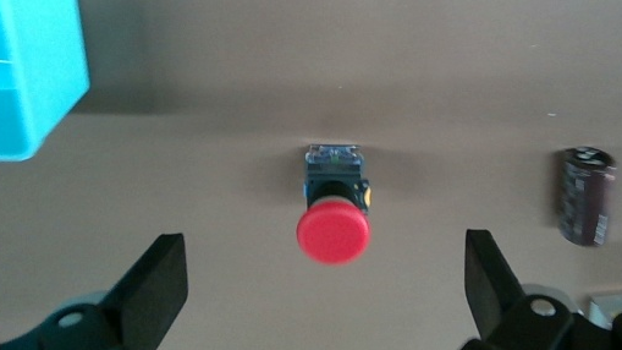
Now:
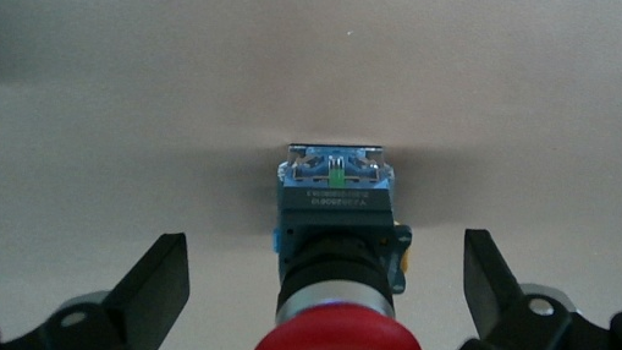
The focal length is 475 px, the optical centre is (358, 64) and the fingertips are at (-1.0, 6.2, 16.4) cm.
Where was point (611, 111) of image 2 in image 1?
[479, 125]
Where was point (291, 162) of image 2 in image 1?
[311, 152]
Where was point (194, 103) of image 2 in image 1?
[261, 123]
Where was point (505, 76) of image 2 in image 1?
[421, 107]
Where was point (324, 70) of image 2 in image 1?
[327, 105]
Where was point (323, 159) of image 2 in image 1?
[327, 151]
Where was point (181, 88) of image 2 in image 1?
[255, 115]
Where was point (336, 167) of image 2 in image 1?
[334, 155]
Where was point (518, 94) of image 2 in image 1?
[429, 116]
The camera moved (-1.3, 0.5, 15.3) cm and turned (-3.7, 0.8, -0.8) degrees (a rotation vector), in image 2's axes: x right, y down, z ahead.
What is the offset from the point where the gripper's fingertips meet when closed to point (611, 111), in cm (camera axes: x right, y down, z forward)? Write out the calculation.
Match in image 1: (479, 125)
Lens distortion: small
Without the rotation = (479, 125) rotated by (3.7, -0.8, 0.8) degrees = (471, 95)
Shift in x = 471 - 611 = -140 px
Pixels from centre = 471 - 358 = 113 px
Depth = (focal length * move right - pixels from centre * move ahead) / shift = (475 * (-1.3) - 113 * 15.3) / (-140) = (-617.5 - 1728.9) / (-140) = -2346.4 / (-140) = 16.8 cm
Right of the camera = (x - centre x) * depth / focal length = (611 - 358) * 16.8 / 475 = 8.9 cm
Down from the camera = (y - centre y) * depth / focal length = (111 - 64) * 16.8 / 475 = 1.7 cm
From the fingertips = (right, down, depth) - fingertips = (8.9, 1.7, 16.8) - (-1.0, 6.2, 16.4) = (9.9, -4.5, 0.4) cm
Would closing now pinch that exact spot? no
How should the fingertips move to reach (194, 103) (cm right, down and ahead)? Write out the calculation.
Match in image 1: (261, 123)
Lens distortion: small
Without the rotation = (261, 123) rotated by (3.7, -0.8, 0.8) degrees = (254, 91)
Shift in x = 254 - 194 = 60 px
Pixels from centre = 254 - 358 = -104 px
Depth = (focal length * move right - pixels from centre * move ahead) / shift = (475 * (-1.3) - (-104) * 15.3) / 60 = (-617.5 - (-1591.2)) / 60 = 973.7 / 60 = 16.2 cm
Right of the camera = (x - centre x) * depth / focal length = (194 - 358) * 16.2 / 475 = -5.6 cm
Down from the camera = (y - centre y) * depth / focal length = (103 - 64) * 16.2 / 475 = 1.3 cm
From the fingertips = (right, down, depth) - fingertips = (-5.6, 1.3, 16.2) - (-1.0, 6.2, 16.4) = (-4.6, -4.9, -0.2) cm
Would closing now pinch that exact spot? no
